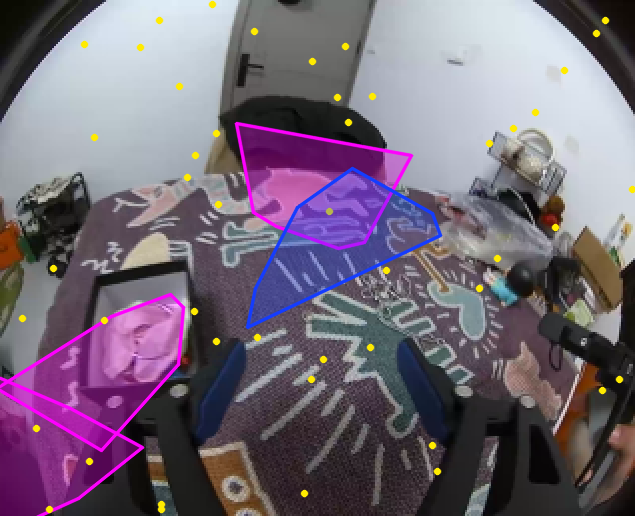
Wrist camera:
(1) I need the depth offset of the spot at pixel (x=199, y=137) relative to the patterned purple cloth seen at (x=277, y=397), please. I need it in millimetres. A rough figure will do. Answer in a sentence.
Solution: The front-to-back separation from the patterned purple cloth seen at (x=277, y=397) back to the spot at pixel (x=199, y=137) is 1060 mm.
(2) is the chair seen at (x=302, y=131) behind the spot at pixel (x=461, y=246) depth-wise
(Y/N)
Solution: Y
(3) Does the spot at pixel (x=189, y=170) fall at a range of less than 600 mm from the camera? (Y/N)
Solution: N
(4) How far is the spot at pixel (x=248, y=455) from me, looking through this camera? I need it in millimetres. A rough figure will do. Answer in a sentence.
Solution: Along the camera's viewing axis, the spot at pixel (x=248, y=455) is 145 mm out.
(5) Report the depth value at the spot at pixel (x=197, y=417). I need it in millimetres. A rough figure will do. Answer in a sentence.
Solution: The range from the camera to the spot at pixel (x=197, y=417) is 62 mm.
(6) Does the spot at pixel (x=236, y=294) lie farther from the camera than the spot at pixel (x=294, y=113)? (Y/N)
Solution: N
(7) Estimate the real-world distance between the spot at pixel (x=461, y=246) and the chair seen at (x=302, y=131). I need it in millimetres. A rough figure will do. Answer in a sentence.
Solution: The 3D distance between the spot at pixel (x=461, y=246) and the chair seen at (x=302, y=131) comes to 494 mm.
